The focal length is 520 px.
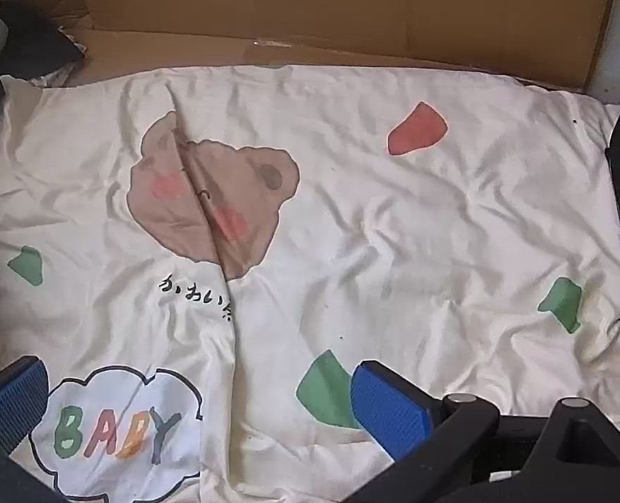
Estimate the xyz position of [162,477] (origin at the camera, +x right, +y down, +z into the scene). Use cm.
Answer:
(-11.1, 18.3, 38.0)

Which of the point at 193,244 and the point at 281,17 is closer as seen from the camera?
the point at 193,244

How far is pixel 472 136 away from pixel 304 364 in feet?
0.932

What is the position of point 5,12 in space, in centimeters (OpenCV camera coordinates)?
(-46.8, -38.5, 66.3)

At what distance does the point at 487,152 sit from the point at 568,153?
0.291ft

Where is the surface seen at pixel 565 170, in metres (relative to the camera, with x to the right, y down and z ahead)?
(0.260, -0.077, 0.476)

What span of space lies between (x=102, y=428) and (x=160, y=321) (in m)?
0.111

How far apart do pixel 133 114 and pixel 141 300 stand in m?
0.252

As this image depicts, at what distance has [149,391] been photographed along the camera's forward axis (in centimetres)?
41.7

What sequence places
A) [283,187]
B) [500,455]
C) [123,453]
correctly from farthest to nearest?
[283,187] > [123,453] > [500,455]

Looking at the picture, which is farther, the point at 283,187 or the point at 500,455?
the point at 283,187

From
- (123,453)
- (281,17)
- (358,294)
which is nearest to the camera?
(123,453)

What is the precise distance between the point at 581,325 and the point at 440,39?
13.79 inches

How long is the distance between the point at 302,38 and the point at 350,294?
36.2 centimetres

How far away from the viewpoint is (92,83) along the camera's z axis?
63.9 cm

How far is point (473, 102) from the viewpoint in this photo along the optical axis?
0.531 metres

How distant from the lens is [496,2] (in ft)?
1.566

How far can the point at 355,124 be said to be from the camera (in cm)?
54.6

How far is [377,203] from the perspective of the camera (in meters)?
0.493

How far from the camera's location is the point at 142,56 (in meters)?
0.682

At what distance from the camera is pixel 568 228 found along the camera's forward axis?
447mm

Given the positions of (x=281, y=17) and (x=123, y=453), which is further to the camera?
(x=281, y=17)

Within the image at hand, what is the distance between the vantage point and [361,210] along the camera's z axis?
19.29 inches
